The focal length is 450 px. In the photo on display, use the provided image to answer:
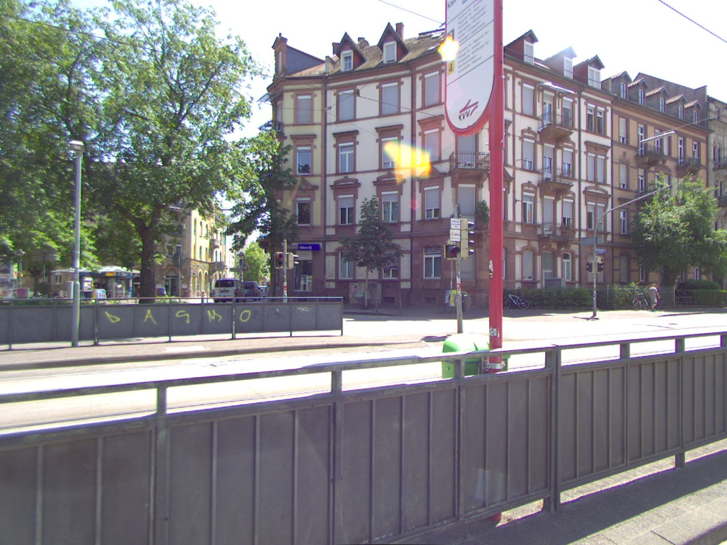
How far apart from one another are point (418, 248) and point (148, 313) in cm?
2076

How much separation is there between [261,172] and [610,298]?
23791mm

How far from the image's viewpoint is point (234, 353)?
9.24 m

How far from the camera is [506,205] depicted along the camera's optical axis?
29.2m

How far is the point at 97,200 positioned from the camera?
1609 cm

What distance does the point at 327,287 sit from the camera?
32.3 meters

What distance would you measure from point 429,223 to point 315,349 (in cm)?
2032

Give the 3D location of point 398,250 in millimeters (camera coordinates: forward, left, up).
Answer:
(26452, -2122, 1262)

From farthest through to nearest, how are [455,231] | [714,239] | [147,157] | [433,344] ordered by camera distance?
[714,239] > [147,157] > [455,231] > [433,344]

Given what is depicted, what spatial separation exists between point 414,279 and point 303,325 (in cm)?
1819

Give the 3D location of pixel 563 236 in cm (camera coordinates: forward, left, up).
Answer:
(3067, -1410, 240)

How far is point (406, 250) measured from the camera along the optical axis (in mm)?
29994

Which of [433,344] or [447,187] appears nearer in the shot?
[433,344]

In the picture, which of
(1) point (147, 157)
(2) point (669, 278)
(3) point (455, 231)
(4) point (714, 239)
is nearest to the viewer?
(3) point (455, 231)

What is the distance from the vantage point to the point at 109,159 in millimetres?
17874

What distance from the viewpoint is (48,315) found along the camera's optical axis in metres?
9.67

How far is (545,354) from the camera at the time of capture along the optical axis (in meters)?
9.07

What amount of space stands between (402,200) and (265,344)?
861 inches

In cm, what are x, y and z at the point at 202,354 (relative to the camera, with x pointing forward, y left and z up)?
(908, 317, -156)

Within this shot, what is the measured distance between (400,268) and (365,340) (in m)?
19.6

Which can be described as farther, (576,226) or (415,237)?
(576,226)

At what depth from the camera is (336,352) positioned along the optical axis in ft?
31.0
